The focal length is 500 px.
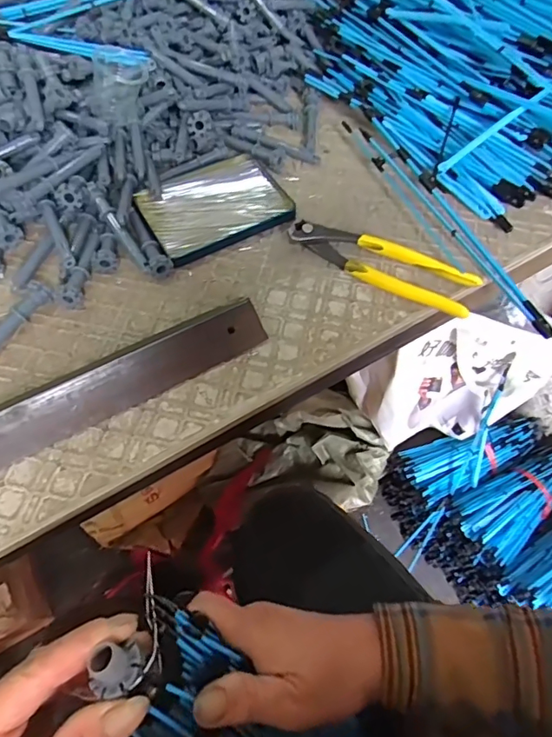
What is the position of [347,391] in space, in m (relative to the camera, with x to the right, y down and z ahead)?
(0.144, 0.045, 0.998)

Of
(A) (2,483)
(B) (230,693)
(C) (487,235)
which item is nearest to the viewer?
(B) (230,693)

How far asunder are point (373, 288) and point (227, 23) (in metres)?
0.362

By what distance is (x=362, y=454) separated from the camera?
0.932 m

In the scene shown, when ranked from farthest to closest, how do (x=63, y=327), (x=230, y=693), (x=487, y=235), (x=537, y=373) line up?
(x=537, y=373)
(x=487, y=235)
(x=63, y=327)
(x=230, y=693)

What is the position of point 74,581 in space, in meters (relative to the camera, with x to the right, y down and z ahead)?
(-0.383, 0.403, 0.982)

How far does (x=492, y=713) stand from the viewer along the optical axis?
0.919ft

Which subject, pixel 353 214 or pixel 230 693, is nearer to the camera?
pixel 230 693

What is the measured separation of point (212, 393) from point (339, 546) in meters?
0.234

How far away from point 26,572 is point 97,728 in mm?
783

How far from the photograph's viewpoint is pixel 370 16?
52.5 cm

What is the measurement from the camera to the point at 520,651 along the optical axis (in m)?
0.292

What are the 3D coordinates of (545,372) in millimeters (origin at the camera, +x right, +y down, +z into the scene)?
(408, 5, 742)

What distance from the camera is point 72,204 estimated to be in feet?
1.371

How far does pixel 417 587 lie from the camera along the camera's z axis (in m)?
0.481

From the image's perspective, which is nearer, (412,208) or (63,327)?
(63,327)

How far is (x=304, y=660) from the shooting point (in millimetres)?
285

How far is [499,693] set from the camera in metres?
0.280

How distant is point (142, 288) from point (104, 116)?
18.2 centimetres

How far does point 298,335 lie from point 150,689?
0.797ft

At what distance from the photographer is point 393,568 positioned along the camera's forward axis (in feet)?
1.592

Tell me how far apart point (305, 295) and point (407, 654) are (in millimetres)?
258

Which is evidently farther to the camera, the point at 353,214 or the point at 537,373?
the point at 537,373
